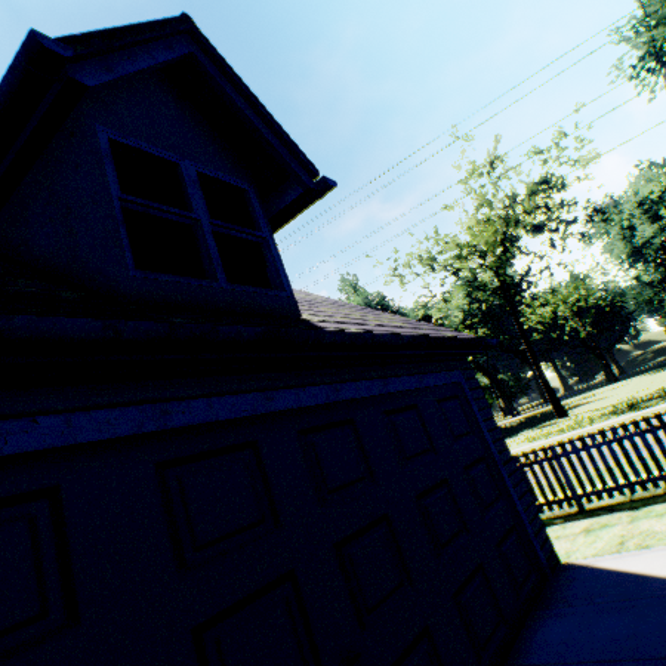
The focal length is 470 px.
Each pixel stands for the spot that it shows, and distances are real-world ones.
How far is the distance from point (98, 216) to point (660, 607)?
645 cm

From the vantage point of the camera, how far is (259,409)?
3.69 meters

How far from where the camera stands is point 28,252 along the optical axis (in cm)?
426

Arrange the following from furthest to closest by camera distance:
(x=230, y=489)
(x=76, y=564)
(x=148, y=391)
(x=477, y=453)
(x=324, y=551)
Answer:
1. (x=477, y=453)
2. (x=324, y=551)
3. (x=230, y=489)
4. (x=148, y=391)
5. (x=76, y=564)

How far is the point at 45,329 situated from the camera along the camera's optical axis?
2.14 m

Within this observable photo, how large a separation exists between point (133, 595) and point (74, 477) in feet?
2.23

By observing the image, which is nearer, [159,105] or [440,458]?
[159,105]

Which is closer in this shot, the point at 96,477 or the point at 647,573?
the point at 96,477

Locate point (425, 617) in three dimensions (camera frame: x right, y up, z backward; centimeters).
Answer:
(78, -246, -431)

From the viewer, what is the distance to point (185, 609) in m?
2.64

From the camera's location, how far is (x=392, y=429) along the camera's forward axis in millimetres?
5267

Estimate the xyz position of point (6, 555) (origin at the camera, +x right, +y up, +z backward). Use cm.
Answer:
(-147, -99, -208)

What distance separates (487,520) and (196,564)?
14.5 ft

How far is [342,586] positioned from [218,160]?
14.1ft

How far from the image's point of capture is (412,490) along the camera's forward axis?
5.04m

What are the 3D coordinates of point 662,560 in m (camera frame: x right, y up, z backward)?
(3.98, -2.74, -6.20)

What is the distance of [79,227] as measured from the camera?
12.3 ft

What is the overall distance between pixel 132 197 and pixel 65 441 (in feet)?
7.33

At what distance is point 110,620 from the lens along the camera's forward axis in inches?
91.2

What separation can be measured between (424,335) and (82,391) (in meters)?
4.56

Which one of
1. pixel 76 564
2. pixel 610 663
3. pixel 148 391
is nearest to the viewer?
pixel 76 564

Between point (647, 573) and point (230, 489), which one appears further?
point (647, 573)

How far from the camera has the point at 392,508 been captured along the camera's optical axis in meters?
4.63
